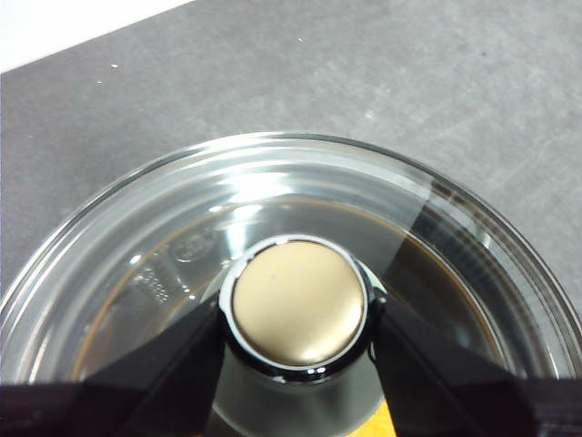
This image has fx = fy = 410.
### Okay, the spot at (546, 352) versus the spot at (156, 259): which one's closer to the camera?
spot at (546, 352)

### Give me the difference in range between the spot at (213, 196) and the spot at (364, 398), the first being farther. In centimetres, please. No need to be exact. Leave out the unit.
8

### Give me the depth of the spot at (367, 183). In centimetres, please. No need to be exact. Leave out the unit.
20

